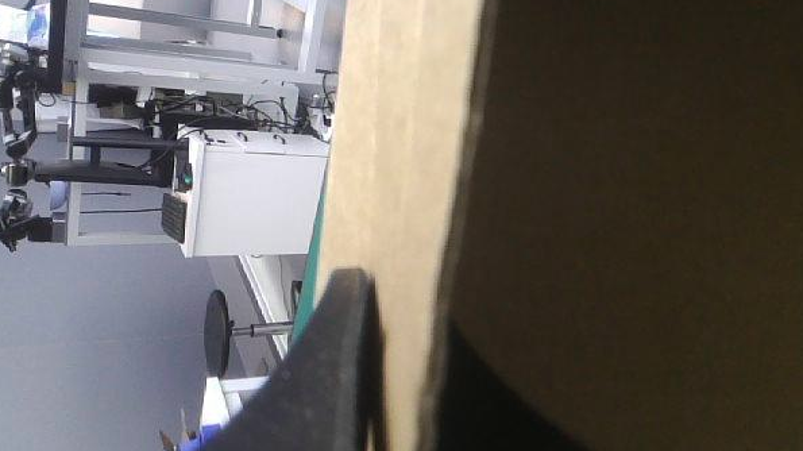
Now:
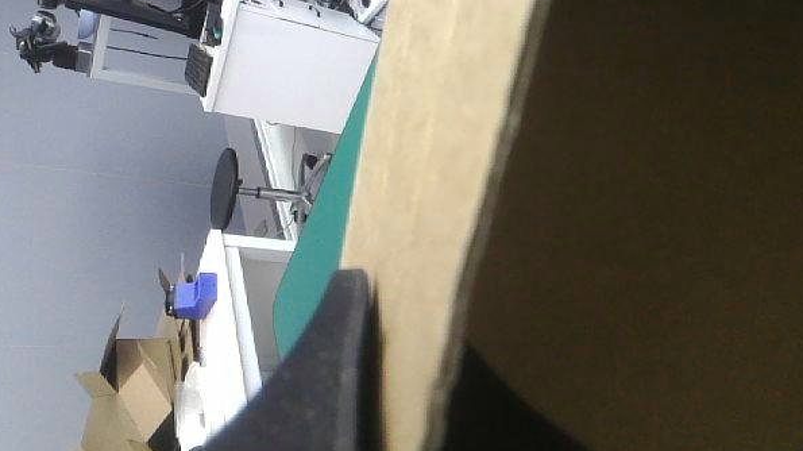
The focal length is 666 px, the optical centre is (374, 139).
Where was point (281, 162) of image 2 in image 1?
[271, 295]
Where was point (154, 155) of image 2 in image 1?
[142, 313]
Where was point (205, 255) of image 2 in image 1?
[206, 407]
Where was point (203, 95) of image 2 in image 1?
[181, 241]
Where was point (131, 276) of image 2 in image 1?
[133, 447]
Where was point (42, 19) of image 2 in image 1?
[13, 197]
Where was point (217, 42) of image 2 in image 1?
[189, 187]
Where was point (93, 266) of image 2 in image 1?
[92, 444]
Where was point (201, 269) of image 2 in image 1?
[203, 422]
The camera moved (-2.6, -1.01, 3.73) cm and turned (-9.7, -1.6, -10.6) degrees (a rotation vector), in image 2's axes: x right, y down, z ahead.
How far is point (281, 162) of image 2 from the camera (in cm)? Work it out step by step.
Same point in image 1: (271, 295)
Lens distortion: small
Without the rotation = (271, 295) rotated by (9.7, 1.6, 10.6) degrees = (276, 161)
Shift in x = 276 - 281 = -5 px, too small to triangulate
Depth by eye: about 361.0 cm
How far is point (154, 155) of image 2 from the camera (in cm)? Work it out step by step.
Same point in image 1: (142, 313)
Lens distortion: small
Without the rotation = (142, 313) rotated by (9.7, 1.6, 10.6) degrees = (151, 154)
Shift in x = 151 - 154 = -3 px, too small to triangulate
Depth by eye: about 373.9 cm
